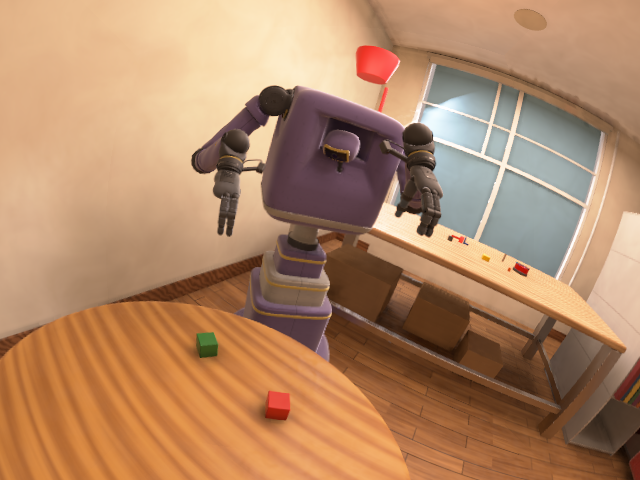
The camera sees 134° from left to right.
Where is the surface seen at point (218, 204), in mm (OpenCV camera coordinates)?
(-635, -222, 1619)

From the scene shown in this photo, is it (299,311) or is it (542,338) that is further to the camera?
(542,338)

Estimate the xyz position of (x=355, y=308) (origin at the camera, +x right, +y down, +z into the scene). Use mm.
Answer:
(266, 513, 1990)

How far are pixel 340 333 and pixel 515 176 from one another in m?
2.522

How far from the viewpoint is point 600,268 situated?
199.4cm

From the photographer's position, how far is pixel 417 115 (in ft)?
9.291

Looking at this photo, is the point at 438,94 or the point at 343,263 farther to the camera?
the point at 438,94

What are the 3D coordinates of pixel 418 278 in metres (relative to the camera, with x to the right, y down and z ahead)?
(1.175, 0.459, 3.094)

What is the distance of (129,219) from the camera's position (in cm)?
110.3

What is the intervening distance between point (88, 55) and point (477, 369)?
264.9cm

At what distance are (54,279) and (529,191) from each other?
392.0 centimetres

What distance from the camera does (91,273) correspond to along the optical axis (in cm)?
98.6

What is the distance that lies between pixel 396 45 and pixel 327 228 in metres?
3.160

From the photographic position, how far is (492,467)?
847mm

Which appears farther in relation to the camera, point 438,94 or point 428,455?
point 438,94

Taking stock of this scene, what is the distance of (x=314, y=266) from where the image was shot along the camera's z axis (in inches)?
42.33

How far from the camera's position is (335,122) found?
0.876 metres

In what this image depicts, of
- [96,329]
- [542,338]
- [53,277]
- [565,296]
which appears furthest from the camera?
[542,338]

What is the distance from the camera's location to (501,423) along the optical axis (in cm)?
114.7

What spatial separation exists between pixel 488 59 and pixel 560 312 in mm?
2684

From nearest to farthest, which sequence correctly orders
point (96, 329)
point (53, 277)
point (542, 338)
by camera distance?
point (96, 329) → point (53, 277) → point (542, 338)

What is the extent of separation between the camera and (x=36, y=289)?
0.721 metres

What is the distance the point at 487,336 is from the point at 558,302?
118.8cm
